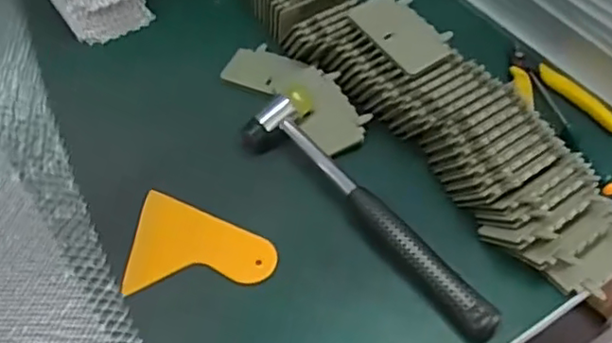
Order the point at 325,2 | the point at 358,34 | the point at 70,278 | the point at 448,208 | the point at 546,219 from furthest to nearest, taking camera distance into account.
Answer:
1. the point at 325,2
2. the point at 358,34
3. the point at 448,208
4. the point at 546,219
5. the point at 70,278

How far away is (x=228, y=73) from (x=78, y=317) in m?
0.37

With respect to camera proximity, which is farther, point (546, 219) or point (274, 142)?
point (274, 142)

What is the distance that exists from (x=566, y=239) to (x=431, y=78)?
0.16 metres

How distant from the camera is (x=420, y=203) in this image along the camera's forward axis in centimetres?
48.4

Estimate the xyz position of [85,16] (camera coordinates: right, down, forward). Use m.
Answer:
(-0.201, -0.142, 0.590)

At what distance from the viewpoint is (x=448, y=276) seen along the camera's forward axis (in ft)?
1.40

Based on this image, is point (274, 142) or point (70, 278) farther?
point (274, 142)

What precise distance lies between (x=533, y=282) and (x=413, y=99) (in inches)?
6.39

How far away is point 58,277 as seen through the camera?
208 mm

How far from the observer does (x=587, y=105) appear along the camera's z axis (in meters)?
0.53

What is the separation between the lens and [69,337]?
205mm

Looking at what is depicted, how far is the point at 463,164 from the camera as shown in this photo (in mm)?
463

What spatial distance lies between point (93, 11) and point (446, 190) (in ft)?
1.16

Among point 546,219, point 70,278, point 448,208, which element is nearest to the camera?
point 70,278

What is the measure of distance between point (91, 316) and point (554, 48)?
49.7cm

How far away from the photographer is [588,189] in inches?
17.78

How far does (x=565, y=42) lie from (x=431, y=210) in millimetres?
218

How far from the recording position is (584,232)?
0.44 m

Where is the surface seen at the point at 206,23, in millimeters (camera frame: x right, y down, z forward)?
(-95, -143, 619)

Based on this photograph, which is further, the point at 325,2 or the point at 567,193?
the point at 325,2

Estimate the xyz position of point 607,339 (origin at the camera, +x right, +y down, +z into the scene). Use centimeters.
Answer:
(27.1, 15.1, 56.9)

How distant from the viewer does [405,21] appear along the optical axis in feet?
1.74
